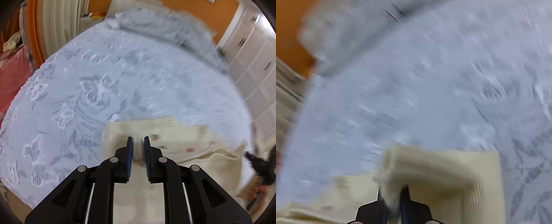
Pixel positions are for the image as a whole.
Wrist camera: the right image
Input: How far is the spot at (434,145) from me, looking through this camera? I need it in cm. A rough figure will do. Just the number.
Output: 32
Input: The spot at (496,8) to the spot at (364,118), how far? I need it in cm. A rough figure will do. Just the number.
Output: 54
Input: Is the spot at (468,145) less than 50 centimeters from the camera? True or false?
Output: true
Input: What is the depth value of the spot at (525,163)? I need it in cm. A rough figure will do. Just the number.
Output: 22
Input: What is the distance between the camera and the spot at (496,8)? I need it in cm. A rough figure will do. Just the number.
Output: 52
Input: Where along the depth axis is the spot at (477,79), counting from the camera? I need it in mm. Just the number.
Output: 366
